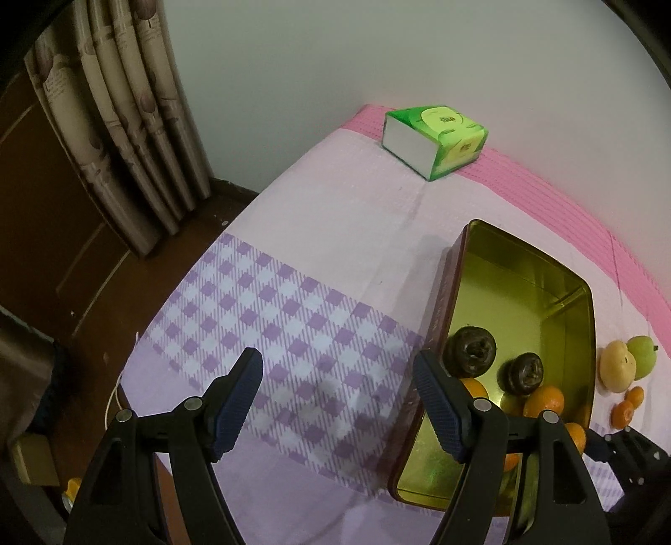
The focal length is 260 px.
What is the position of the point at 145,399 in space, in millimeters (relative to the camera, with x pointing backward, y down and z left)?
(-164, 103, 169)

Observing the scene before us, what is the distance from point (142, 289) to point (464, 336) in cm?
103.4

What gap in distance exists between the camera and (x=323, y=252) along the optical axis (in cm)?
24.0

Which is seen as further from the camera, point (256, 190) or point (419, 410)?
point (256, 190)

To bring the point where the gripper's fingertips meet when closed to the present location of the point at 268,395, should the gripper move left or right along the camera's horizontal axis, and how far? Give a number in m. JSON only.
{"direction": "left", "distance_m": 0.051}

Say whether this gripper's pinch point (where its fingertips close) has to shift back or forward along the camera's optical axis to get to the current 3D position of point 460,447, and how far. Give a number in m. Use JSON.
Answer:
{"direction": "back", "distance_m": 0.071}

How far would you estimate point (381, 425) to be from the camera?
169 mm

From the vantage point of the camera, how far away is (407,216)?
266mm

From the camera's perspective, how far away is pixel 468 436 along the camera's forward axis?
61 millimetres

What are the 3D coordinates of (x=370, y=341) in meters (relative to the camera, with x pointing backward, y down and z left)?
(-0.200, 0.047, -0.028)

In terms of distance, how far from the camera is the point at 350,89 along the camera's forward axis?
0.41 metres

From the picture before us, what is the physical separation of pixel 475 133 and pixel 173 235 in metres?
1.05

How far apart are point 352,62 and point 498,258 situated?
0.43 meters

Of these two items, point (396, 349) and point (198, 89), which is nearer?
point (396, 349)

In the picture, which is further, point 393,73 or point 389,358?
point 393,73

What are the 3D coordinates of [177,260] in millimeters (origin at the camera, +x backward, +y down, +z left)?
(-842, -86, 600)

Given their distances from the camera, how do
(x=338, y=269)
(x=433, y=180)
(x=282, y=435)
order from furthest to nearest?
(x=433, y=180), (x=338, y=269), (x=282, y=435)

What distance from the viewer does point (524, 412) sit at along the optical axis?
15.6cm

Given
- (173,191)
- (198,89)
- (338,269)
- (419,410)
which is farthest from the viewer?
(173,191)

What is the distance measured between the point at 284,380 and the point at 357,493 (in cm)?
10.6

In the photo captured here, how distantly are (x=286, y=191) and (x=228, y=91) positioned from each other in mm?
547

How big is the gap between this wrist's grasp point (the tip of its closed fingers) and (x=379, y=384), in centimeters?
7.7

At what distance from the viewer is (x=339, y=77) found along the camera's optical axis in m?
0.39

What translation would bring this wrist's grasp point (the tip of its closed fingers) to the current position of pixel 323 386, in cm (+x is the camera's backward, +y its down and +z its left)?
(-5.2, 4.3, 0.9)

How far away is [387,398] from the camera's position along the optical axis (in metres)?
0.18

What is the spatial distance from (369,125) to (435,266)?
0.28 meters

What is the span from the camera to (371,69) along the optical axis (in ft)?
1.15
